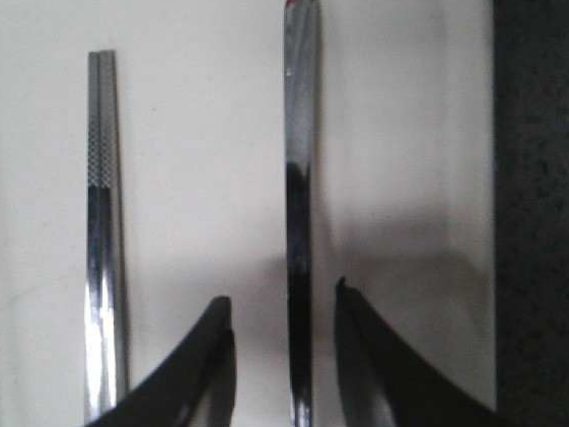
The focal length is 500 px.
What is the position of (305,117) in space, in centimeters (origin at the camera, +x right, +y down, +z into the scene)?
(0.6, -2.7, 13.9)

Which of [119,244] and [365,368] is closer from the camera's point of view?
[365,368]

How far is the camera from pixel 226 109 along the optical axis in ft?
0.471

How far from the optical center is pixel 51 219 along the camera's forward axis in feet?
0.509

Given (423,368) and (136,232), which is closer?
(423,368)

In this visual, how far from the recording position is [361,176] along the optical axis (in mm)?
136

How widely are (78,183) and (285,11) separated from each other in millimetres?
81

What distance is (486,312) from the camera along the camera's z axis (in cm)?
12.7

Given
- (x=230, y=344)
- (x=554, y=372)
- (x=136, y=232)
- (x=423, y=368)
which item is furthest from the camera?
(x=136, y=232)

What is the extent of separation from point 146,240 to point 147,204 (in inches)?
0.43

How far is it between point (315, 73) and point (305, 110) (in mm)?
10

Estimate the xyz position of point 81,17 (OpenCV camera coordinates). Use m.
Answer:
(-0.063, -0.060, 0.152)

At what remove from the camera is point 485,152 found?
0.119m

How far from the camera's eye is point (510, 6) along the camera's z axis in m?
0.129

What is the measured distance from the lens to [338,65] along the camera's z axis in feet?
0.447

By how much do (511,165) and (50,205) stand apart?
0.134 metres

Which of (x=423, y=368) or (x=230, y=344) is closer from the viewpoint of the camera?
(x=423, y=368)

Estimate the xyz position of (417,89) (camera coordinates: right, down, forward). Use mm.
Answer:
(35, -33, 132)

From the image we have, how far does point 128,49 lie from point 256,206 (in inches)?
2.44

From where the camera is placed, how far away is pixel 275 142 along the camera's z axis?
141 millimetres

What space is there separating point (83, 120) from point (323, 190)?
0.077 metres

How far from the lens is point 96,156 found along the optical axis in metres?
0.150

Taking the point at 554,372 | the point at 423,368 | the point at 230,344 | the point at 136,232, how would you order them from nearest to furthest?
1. the point at 423,368
2. the point at 230,344
3. the point at 554,372
4. the point at 136,232
